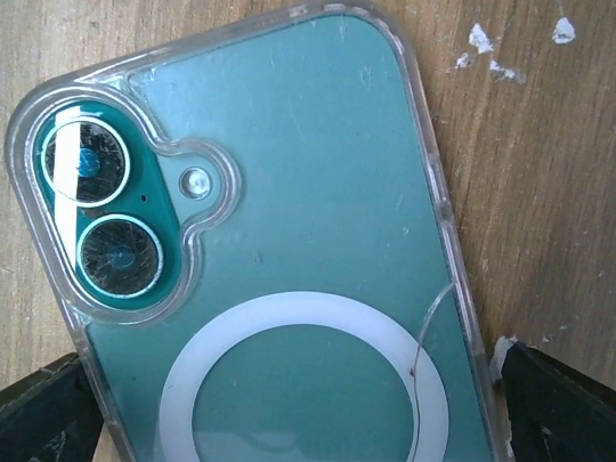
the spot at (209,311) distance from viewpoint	9.2 centimeters
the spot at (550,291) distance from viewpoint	9.4 centimeters
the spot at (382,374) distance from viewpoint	9.4 centimeters
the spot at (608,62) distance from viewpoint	8.5 centimeters
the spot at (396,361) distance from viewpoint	9.4 centimeters
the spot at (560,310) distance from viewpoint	9.5 centimeters
